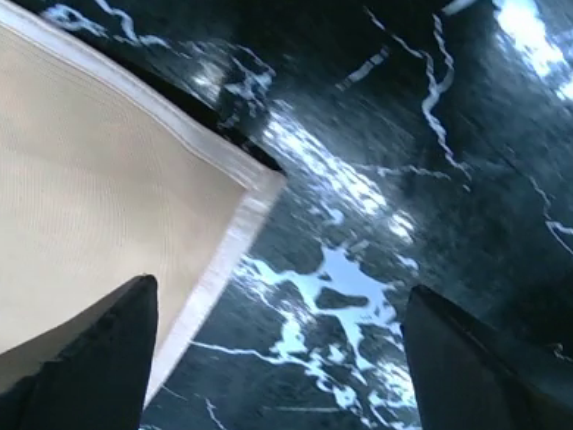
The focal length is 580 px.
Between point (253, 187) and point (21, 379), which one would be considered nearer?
point (21, 379)

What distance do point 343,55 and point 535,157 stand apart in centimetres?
5.8

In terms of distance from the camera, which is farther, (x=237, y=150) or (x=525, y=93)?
(x=237, y=150)

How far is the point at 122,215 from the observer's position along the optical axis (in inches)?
7.18

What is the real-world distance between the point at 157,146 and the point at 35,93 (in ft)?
0.121

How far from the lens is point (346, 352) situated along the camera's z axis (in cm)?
20.5

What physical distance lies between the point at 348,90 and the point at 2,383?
0.104 metres

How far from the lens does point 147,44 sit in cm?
14.9

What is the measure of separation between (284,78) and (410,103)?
33mm

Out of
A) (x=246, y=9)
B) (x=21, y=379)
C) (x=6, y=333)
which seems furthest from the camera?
(x=6, y=333)

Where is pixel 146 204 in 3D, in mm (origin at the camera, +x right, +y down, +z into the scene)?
(-44, -3, 179)

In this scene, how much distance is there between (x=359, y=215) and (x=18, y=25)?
10.6 cm

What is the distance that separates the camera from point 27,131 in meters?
0.169

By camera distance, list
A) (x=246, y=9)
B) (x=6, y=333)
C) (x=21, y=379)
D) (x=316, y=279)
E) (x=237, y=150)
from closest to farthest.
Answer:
(x=21, y=379) < (x=246, y=9) < (x=237, y=150) < (x=316, y=279) < (x=6, y=333)

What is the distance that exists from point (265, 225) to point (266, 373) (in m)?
0.070

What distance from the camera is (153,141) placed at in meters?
0.165

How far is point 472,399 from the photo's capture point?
0.094 meters

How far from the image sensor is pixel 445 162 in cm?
15.6

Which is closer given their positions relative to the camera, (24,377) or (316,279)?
(24,377)

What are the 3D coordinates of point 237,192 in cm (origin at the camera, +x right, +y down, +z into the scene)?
(-1.5, -0.7, 17.1)

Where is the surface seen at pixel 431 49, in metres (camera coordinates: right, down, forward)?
(0.035, -0.040, 0.140)

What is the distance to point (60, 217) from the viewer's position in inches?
7.34

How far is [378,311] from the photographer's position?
0.627ft
